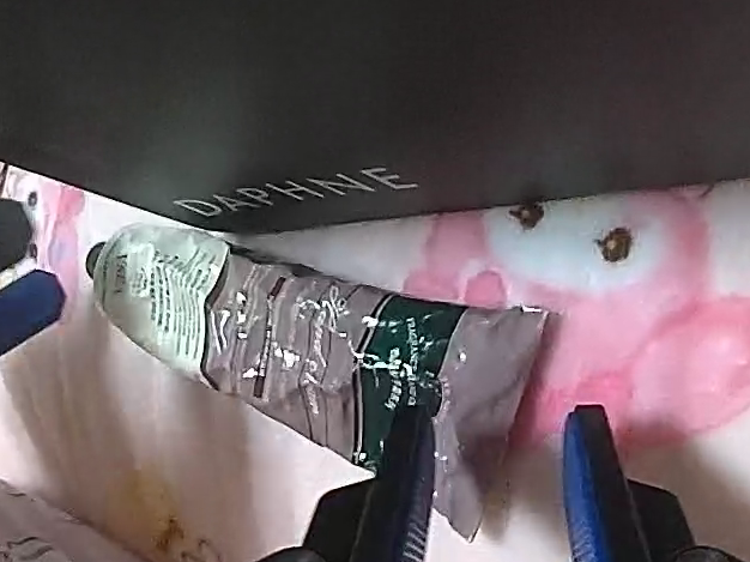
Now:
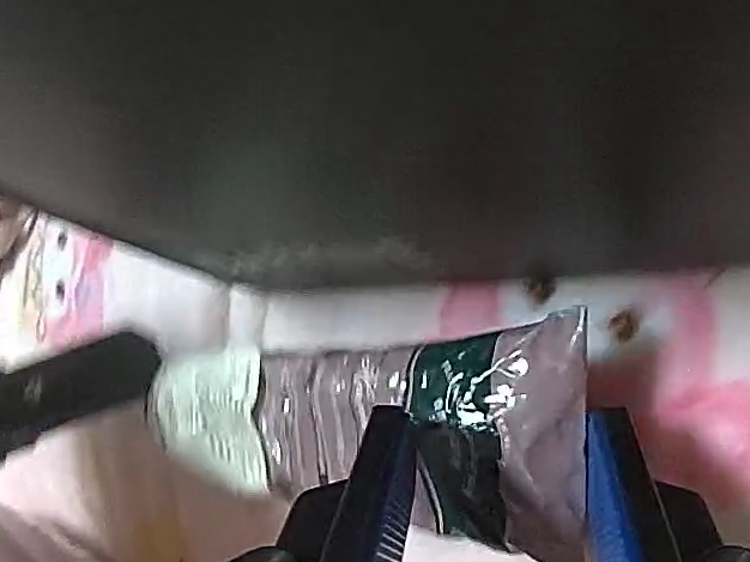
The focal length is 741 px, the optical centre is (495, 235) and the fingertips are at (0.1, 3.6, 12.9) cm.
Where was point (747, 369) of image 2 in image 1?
[740, 283]
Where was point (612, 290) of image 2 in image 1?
[603, 209]
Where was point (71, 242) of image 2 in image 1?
[42, 199]
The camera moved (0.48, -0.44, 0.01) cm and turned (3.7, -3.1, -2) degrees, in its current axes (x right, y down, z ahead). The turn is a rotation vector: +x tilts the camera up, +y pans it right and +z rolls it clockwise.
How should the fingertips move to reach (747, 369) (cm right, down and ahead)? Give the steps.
In image 1: (740, 283)
Lens distortion: too large to triangulate
Depth: about 11.7 cm
Right of the camera: about 4.2 cm
Down from the camera: about 2.2 cm
Offset = (right, down, depth) - fingertips = (4.2, 2.2, 11.7) - (0.1, 3.6, 12.9) = (4.1, -1.4, -1.2) cm
Between the fingers? maybe
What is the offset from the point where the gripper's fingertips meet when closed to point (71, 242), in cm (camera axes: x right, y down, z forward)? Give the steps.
In image 1: (42, 199)
Lens distortion: too large to triangulate
Depth: about 25.5 cm
Right of the camera: about -16.5 cm
Down from the camera: about 0.3 cm
Offset = (right, down, depth) - fingertips = (-16.5, 0.3, 25.5) - (0.1, 3.6, 12.9) = (-16.6, -3.3, 12.6) cm
Between the fingers? no
